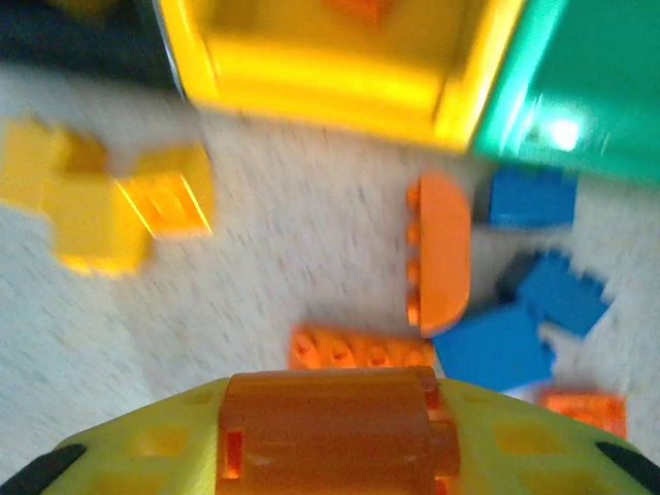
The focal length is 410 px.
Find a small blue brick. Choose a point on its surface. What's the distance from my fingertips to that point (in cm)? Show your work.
Where the fingertips would meet: pixel (337, 401), depth ≈ 9.3 cm
Small blue brick: pixel (493, 351), depth ≈ 15.7 cm
Forward = object depth − fingertip depth = 15.7 − 9.3 = 6.4 cm
Right of the fingertips ≈ 6.2 cm
Down from the fingertips ≈ 0.4 cm
Straight-line distance = √(forward² + right² + down²) = √(6.4² + 6.2² + 0.4²) = 8.9 cm
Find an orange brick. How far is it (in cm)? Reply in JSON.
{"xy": [601, 411], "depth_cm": 16.8}
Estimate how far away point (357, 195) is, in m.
0.194
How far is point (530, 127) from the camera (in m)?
0.146
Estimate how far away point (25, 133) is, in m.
0.182
